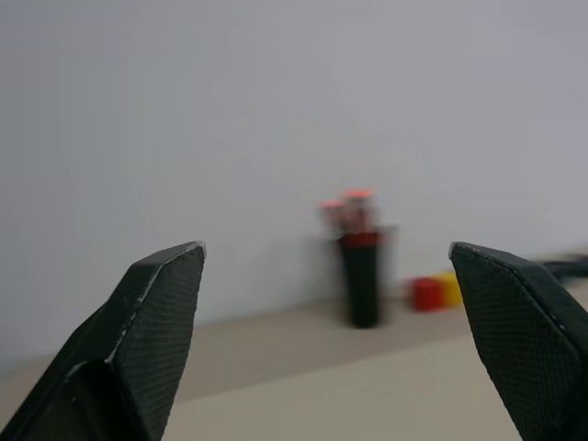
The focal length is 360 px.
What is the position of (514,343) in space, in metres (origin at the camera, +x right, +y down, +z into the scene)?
(0.045, 0.024, 0.073)

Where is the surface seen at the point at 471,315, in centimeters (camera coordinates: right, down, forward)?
(4.6, 2.4, 9.3)

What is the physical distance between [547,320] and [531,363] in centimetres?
1.1

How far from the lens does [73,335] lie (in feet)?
0.200

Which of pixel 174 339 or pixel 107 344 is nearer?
pixel 107 344

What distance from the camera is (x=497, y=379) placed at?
0.263ft

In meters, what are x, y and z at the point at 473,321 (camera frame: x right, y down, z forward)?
(0.046, 0.025, 0.091)

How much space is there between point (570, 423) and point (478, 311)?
0.101ft

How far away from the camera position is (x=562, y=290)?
0.067m

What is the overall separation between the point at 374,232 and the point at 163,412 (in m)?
0.438

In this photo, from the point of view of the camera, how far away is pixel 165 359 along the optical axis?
0.074 metres

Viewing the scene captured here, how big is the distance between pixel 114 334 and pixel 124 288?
11 millimetres

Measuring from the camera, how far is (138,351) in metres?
0.063

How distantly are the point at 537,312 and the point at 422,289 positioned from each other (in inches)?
18.91

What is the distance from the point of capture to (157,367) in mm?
70

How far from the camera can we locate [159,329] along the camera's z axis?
0.232 feet

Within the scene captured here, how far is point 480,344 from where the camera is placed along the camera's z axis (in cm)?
8.8

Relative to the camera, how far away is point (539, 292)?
2.65 inches
